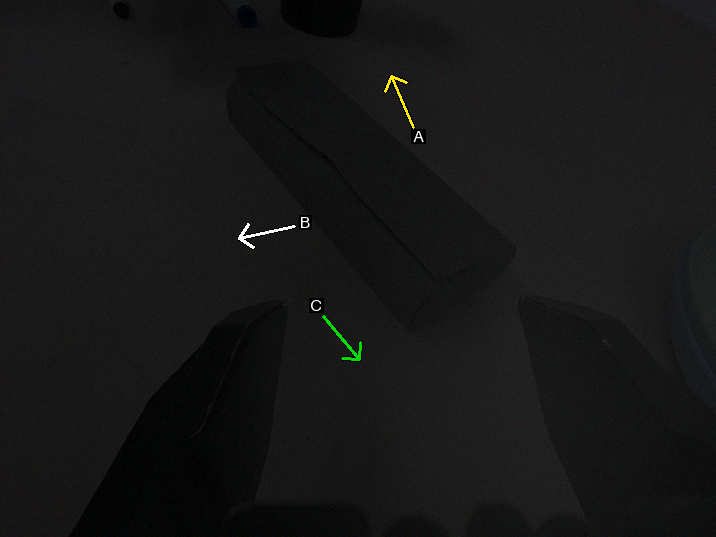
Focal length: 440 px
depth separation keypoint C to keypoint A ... 139 mm
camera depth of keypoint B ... 180 mm
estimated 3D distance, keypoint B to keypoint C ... 70 mm
